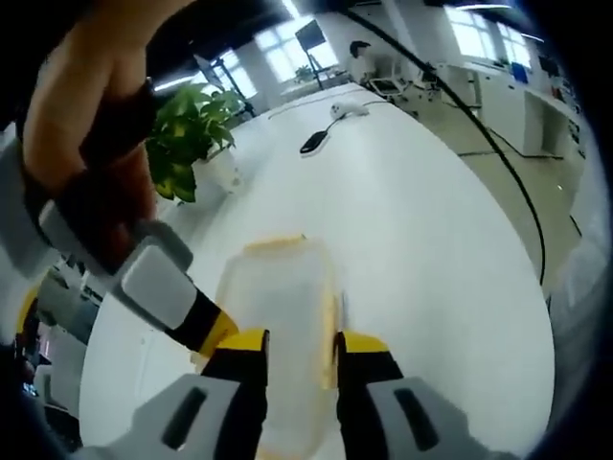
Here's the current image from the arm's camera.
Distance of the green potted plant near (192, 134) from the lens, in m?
Roughly 0.315 metres from the viewpoint.

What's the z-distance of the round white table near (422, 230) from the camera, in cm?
20.6 centimetres.

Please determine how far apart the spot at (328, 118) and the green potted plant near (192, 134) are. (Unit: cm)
Looks like 47.6 centimetres.

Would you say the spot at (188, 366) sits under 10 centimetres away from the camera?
no

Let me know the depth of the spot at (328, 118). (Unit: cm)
Approximately 61.1 centimetres.

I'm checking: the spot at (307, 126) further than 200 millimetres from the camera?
yes

